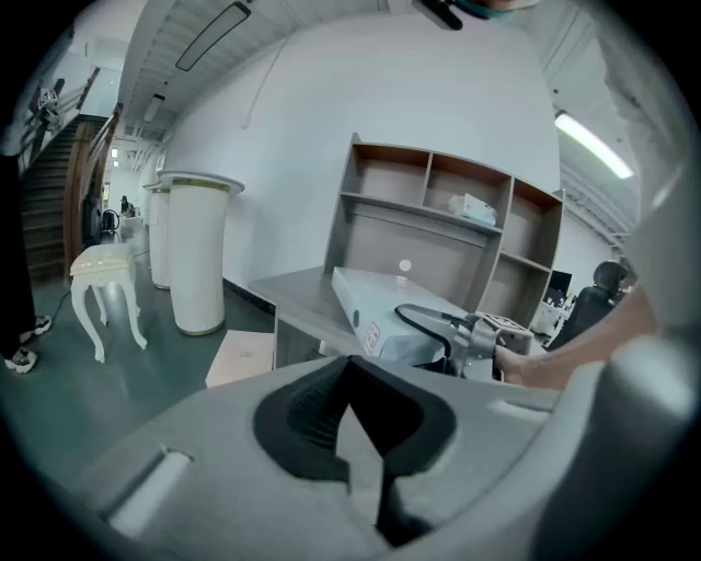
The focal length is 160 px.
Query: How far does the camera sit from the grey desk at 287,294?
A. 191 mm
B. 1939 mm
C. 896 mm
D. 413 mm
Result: D
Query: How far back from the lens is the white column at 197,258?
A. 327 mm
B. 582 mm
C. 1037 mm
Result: B
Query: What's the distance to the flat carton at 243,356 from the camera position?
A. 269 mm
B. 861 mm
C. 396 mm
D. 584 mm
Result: D
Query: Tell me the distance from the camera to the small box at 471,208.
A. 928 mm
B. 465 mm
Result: B
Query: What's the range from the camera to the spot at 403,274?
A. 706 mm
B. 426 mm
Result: A
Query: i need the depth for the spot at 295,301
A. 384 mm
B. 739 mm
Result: A
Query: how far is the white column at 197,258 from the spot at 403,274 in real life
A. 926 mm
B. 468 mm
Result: A
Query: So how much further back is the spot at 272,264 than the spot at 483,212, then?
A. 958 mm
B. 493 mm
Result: B
